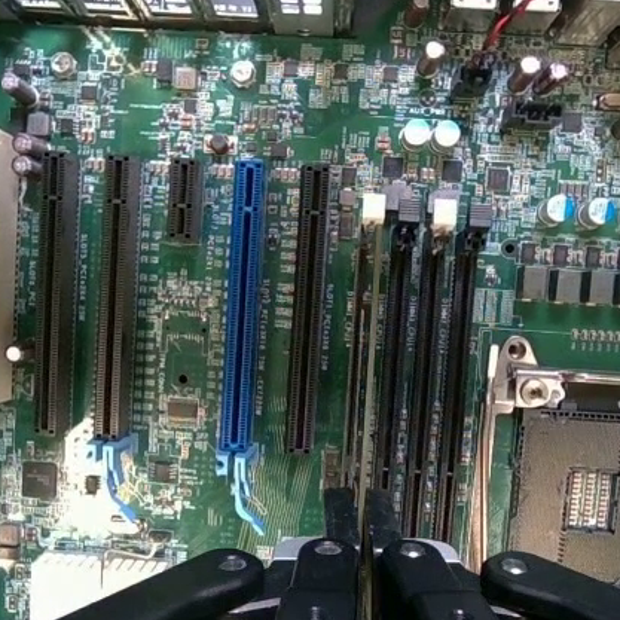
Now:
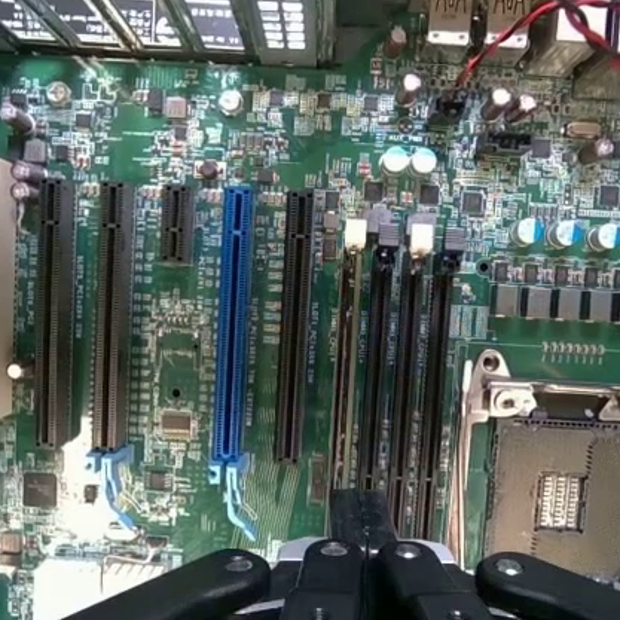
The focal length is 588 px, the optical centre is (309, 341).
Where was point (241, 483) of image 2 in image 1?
[250, 476]
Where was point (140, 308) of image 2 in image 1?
[146, 289]
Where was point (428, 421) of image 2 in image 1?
[450, 412]
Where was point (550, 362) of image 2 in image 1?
[581, 349]
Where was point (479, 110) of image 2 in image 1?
[506, 82]
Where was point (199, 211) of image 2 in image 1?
[209, 188]
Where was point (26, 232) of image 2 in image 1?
[28, 209]
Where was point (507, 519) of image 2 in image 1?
[533, 517]
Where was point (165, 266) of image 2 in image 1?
[173, 245]
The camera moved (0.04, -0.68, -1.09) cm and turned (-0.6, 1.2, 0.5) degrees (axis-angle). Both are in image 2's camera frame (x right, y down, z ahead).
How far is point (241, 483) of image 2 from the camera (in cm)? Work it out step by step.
Same point in image 1: (250, 476)
Lens distortion: small
Without the rotation = (250, 476) rotated by (0.6, -1.2, -0.5) degrees = (239, 470)
Disparity in y = 470 − 483 = -13 px
Pixels from centre = 470 − 341 = 129 px
Depth = (focal length × move down − pixels from centre × move ahead) ÷ disparity = (588 × (-0.68) − 129 × (-1.09)) ÷ (-13) = (-399.84 − (-140.61)) ÷ (-13) = -259.23 ÷ (-13) = 19.9 cm
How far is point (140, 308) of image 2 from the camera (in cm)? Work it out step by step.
Same point in image 1: (146, 289)
Lens distortion: small
Without the rotation = (146, 289) rotated by (0.6, -1.2, -0.5) degrees = (132, 284)
Disparity in y = 284 − 308 = -24 px
Pixels from centre = 284 − 341 = -57 px
Depth = (focal length × move down − pixels from centre × move ahead) ÷ disparity = (588 × (-0.68) − (-57) × (-1.09)) ÷ (-24) = (-399.84 − 62.13) ÷ (-24) = -461.97 ÷ (-24) = 19.2 cm
